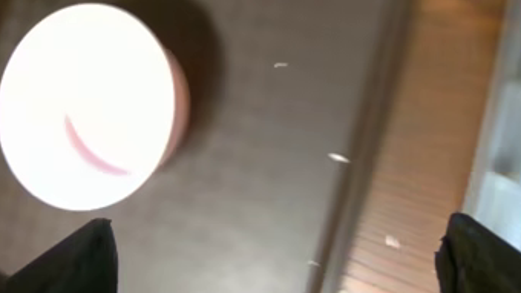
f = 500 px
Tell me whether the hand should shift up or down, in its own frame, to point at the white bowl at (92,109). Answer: It's down in the gripper's frame.
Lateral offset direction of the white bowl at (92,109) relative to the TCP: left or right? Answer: Going by the photo, left.
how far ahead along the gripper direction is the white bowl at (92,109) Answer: Still 22.4 cm.
